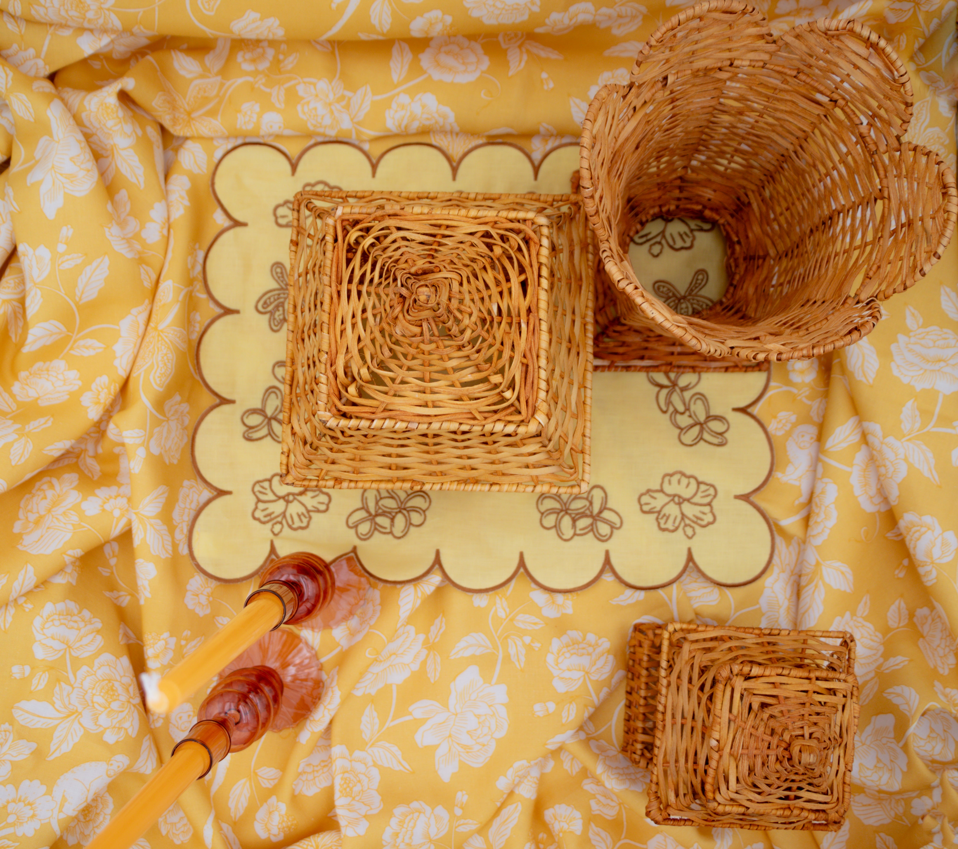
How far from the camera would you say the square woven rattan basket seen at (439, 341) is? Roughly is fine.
Roughly 59 cm from the viewpoint.
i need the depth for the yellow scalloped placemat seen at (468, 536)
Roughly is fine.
It's 73 cm away.
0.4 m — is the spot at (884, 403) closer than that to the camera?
no
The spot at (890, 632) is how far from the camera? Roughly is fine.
Looks like 73 cm.
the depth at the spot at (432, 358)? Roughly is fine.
Somewhere near 59 cm.
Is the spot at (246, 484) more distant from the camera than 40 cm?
yes
